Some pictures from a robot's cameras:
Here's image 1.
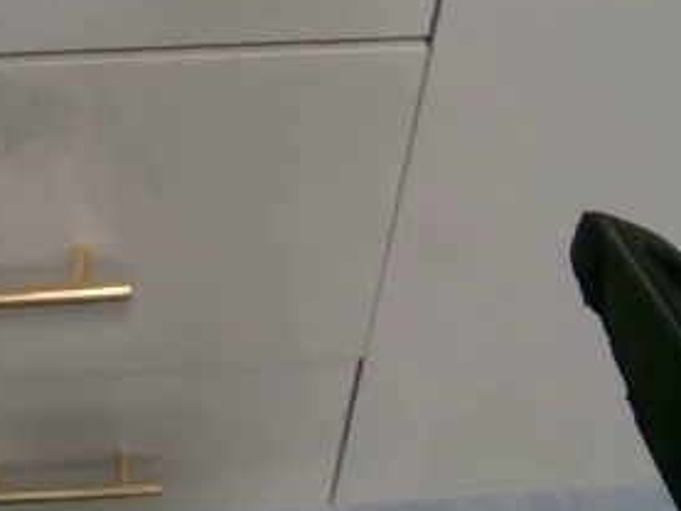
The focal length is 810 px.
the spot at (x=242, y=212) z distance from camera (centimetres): 40
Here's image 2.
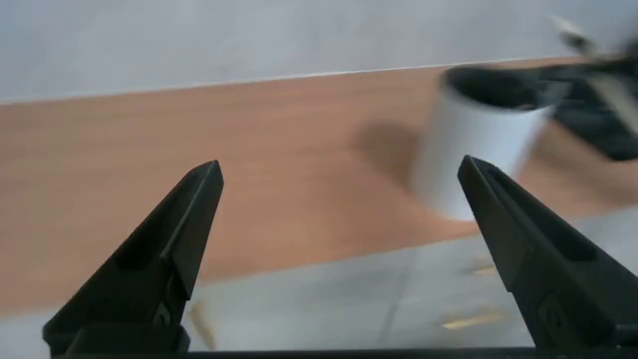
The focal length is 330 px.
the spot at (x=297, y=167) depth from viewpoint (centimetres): 63
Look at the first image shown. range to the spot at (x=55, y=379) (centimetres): 50
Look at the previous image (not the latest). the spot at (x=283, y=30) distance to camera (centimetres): 32
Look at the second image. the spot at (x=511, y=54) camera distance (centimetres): 106
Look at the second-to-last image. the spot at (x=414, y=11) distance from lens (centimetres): 33
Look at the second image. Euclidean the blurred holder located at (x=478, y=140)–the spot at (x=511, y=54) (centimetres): 83
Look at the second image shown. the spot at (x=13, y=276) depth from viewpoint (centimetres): 43
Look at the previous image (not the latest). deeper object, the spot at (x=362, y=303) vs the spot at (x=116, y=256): spot at (x=362, y=303)
